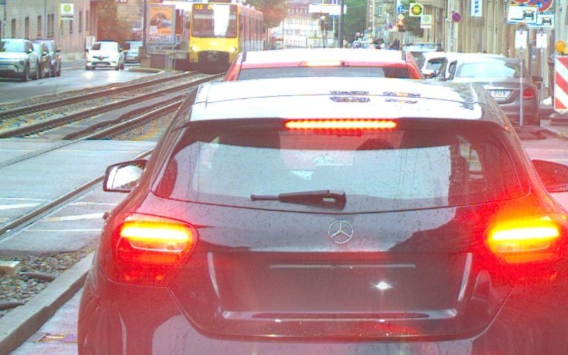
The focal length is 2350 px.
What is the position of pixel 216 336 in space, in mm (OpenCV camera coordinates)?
(-215, 507, 7609)

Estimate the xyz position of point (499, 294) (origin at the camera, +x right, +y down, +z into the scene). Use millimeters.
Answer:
(694, 373, 7582)

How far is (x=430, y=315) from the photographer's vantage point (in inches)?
299

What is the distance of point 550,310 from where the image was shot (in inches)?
297

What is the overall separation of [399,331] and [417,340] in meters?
0.08

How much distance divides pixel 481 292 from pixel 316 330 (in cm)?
55

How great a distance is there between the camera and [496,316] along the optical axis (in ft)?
24.8

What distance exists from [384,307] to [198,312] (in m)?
0.60

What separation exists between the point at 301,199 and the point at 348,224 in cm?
18

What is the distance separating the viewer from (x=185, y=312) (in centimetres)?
763

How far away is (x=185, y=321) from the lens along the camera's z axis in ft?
25.1

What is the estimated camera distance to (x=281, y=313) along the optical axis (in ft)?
25.0

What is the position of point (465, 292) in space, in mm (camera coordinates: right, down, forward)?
(585, 370, 7606)

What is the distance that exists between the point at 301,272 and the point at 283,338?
22 centimetres

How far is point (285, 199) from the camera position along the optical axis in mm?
7621

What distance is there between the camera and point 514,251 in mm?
7597

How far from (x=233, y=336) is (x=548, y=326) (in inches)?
40.1

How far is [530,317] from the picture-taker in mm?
7562
